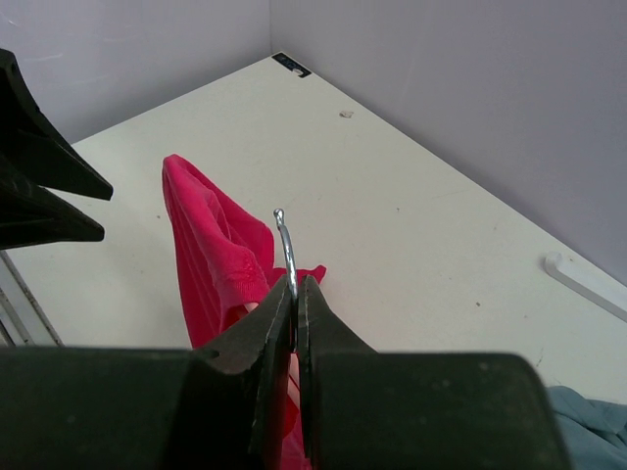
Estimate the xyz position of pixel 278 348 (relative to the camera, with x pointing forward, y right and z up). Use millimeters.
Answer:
(79, -7, -22)

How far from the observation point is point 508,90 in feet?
2.00

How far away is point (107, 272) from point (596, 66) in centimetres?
74.7

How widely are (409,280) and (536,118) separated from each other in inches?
12.86

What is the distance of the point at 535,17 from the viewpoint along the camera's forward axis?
52.9 centimetres

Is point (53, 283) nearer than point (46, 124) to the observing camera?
No

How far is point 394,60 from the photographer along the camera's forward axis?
733 mm

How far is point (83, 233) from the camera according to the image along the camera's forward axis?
287 millimetres

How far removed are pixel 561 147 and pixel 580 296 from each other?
24.0cm

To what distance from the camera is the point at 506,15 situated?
553mm

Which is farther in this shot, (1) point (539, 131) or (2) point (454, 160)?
(2) point (454, 160)

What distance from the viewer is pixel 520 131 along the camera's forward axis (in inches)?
24.83

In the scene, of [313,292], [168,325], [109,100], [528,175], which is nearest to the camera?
[313,292]

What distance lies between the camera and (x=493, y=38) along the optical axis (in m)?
0.58

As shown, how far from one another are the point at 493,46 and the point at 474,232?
298mm

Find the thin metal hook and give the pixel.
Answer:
(288, 245)

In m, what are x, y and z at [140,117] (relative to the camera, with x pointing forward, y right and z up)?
(0.771, -0.351, 0.249)

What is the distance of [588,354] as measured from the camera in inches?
21.83
